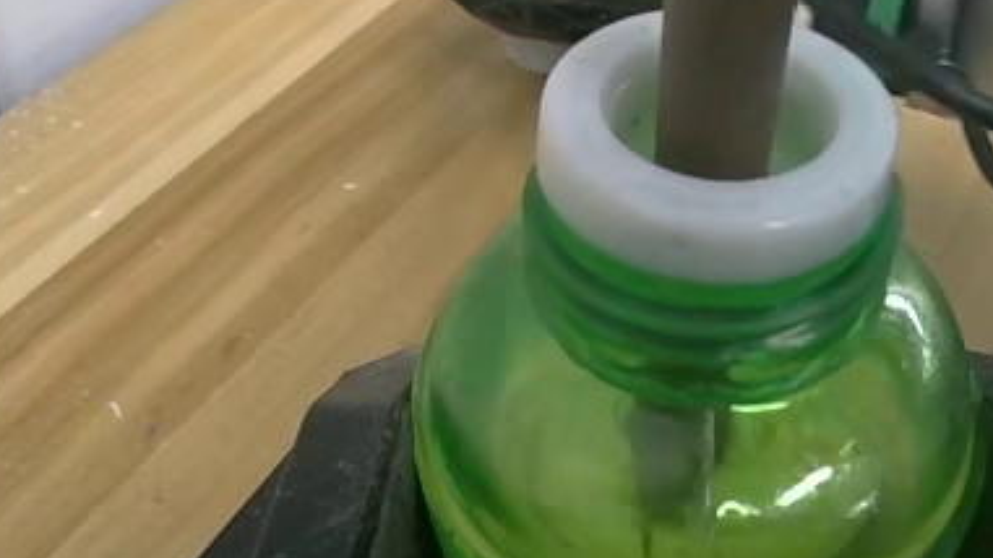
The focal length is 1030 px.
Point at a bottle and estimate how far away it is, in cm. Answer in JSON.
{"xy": [702, 460], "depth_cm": 6.4}
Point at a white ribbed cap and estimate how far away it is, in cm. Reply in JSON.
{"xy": [678, 225], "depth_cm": 5.8}
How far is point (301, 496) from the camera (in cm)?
7.0
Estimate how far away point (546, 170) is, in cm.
6.4
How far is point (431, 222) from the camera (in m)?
0.308
